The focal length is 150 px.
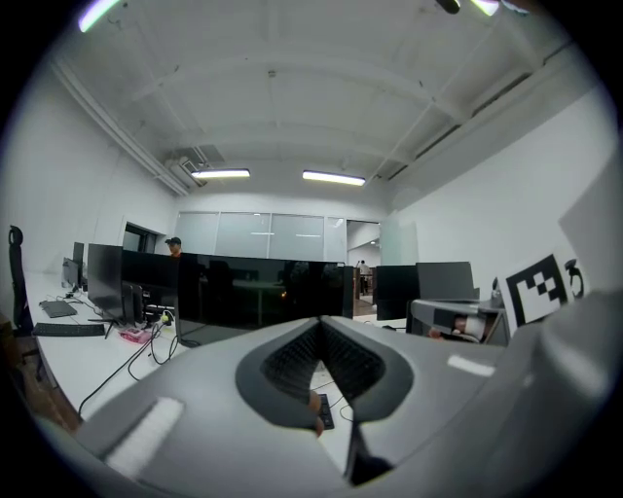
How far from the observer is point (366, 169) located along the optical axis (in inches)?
127.52

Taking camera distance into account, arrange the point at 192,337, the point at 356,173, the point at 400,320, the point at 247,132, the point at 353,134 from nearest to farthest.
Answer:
the point at 192,337, the point at 400,320, the point at 247,132, the point at 353,134, the point at 356,173

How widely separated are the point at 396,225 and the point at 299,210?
2031 mm

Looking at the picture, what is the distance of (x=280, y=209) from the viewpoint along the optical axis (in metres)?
3.043

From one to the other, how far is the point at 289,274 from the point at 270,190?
3076 millimetres

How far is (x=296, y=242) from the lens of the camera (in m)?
2.980

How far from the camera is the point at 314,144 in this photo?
2.338m

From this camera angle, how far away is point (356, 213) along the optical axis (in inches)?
130.19

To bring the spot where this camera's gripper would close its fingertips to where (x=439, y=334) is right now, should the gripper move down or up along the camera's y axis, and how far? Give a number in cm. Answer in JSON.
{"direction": "down", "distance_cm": 5.7}

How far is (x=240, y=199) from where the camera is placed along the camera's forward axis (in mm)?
2950

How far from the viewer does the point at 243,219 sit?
2.888 meters

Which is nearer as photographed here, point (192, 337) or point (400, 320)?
point (192, 337)

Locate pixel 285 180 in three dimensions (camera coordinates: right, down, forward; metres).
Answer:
(-0.662, -1.545, 3.154)

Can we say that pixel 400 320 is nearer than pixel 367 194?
Yes

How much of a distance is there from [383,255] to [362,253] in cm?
47.8

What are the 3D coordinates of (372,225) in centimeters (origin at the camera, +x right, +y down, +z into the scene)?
(144.0, -55.8, 348.4)

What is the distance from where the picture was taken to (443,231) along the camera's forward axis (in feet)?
6.256

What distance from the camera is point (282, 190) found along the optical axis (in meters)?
3.115

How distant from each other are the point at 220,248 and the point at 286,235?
1.411m

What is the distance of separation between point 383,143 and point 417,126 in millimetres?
740

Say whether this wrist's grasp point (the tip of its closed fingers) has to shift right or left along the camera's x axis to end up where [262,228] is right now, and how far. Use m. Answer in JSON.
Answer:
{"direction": "left", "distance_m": 1.088}

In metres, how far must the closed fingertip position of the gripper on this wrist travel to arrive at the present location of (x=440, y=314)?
0.133

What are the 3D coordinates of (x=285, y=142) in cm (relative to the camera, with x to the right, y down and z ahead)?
(-56.9, -208.0, 250.1)

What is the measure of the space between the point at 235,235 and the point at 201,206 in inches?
45.39

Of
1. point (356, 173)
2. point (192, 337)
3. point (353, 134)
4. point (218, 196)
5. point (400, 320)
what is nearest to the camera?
point (192, 337)

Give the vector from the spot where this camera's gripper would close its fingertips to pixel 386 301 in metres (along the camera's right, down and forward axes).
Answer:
(0.470, 0.302, 0.769)

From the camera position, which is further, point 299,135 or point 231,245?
point 231,245
